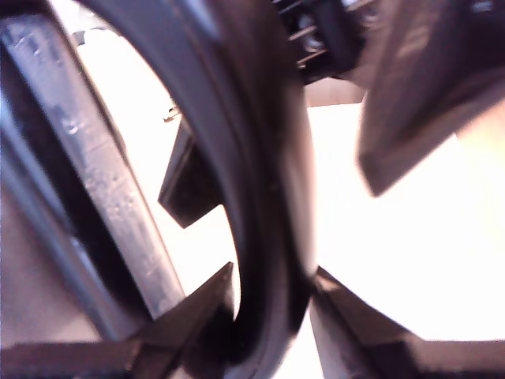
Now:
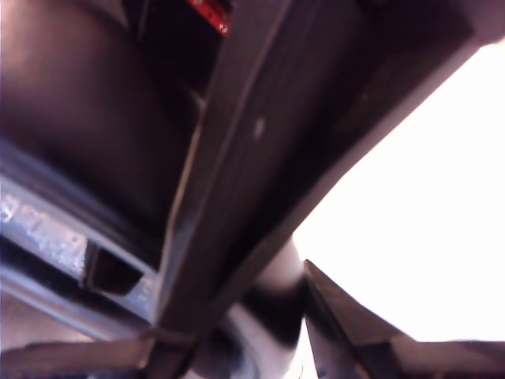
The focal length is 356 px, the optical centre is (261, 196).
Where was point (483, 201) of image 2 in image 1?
[447, 252]
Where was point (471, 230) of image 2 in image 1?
[438, 275]
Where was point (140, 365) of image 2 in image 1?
on the gripper
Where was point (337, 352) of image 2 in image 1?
on the gripper
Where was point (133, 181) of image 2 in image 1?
moved
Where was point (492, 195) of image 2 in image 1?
[455, 248]
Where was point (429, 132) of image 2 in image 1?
[396, 195]
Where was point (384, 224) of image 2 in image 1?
[356, 263]
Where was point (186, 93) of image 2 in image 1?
moved
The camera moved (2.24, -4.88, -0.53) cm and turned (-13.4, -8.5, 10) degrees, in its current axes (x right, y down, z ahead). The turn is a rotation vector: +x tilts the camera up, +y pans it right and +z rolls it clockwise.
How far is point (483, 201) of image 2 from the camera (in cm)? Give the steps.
Match in image 1: (447, 252)
Lens distortion: small
Without the rotation = (447, 252) rotated by (13.4, 8.5, -10) degrees = (521, 128)
Shift in y = 128 - 201 = -73 px
Pixels from centre = 128 - 196 = -68 px
Depth = (focal length * move down - pixels from centre * move ahead) / shift = (356 * (-4.88) - (-68) * (-0.53)) / (-73) = (-1737.28 - 36.04) / (-73) = -1773.32 / (-73) = 24.3 cm
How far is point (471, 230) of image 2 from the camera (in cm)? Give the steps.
Match in image 1: (438, 275)
Lens distortion: small
Without the rotation = (438, 275) rotated by (13.4, 8.5, -10) degrees = (511, 155)
Shift in y = 155 - 230 = -75 px
Pixels from centre = 155 - 196 = -41 px
Depth = (focal length * move down - pixels from centre * move ahead) / shift = (356 * (-4.88) - (-41) * (-0.53)) / (-75) = (-1737.28 - 21.73) / (-75) = -1759.01 / (-75) = 23.5 cm
